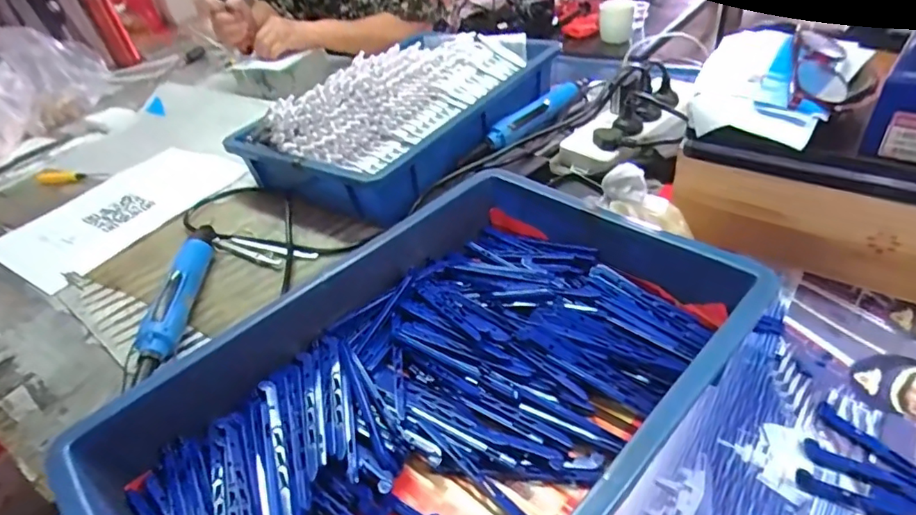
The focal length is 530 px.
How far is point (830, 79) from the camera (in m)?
0.40
